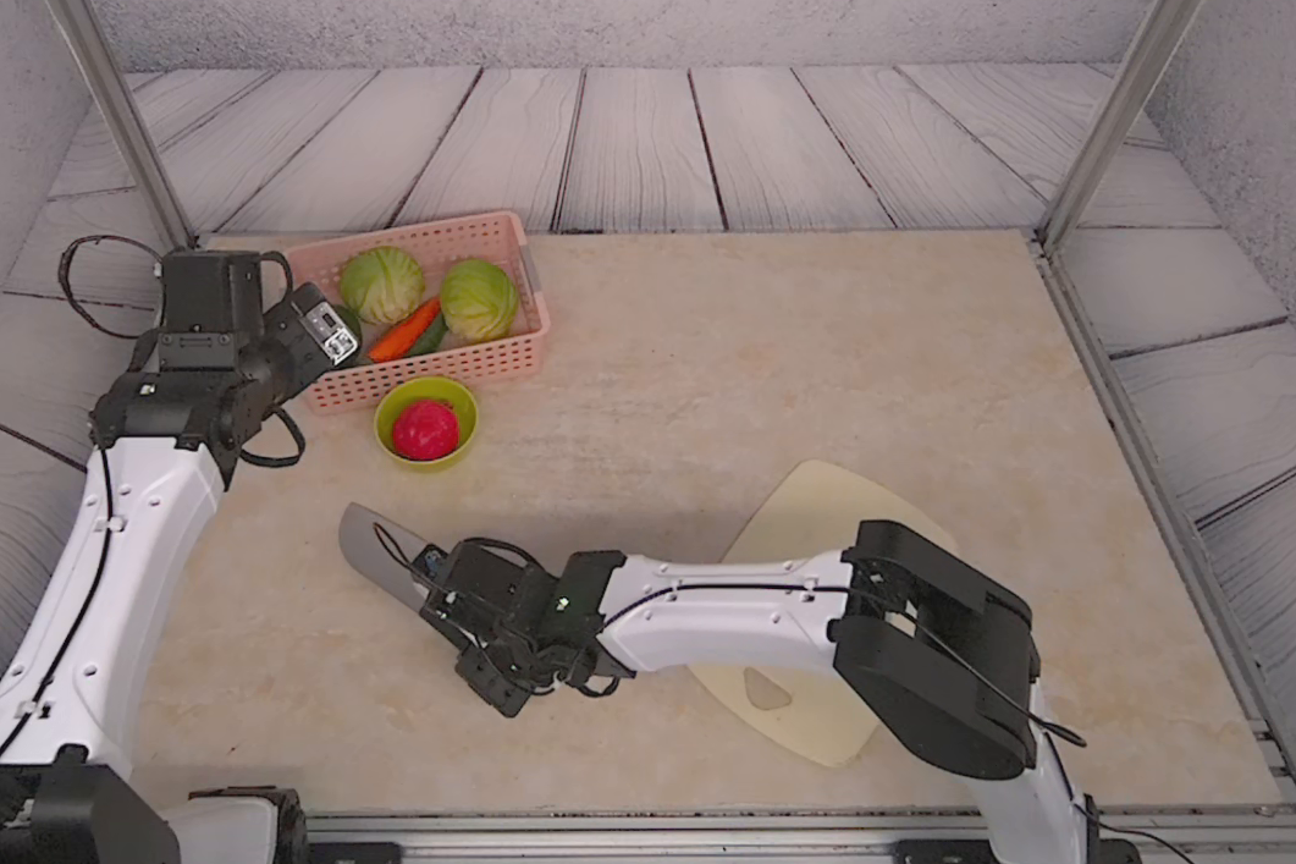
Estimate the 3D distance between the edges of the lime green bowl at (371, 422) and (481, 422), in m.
0.12
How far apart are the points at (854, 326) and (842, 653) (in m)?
0.71
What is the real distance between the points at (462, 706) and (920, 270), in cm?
77.8
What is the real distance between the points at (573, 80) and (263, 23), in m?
0.36
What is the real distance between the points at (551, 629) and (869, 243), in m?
0.79
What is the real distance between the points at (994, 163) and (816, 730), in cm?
74.6
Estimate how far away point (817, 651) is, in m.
0.51
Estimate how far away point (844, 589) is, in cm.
51.2
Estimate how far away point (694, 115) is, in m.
1.13
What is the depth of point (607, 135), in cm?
114.9
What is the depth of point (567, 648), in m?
0.62
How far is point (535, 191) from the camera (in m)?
1.22
